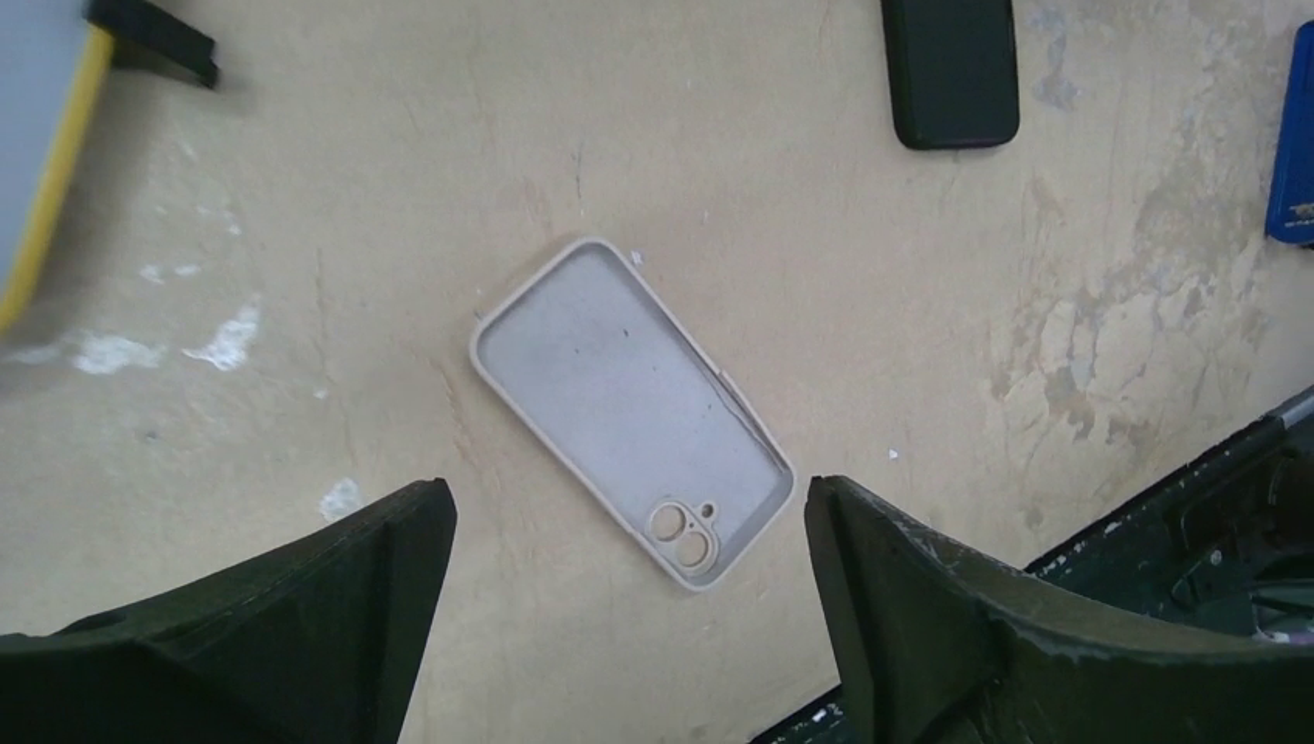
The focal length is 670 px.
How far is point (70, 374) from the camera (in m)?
0.218
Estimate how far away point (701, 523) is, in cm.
30.1
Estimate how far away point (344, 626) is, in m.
0.100
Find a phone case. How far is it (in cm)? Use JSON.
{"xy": [632, 408], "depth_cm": 28.8}
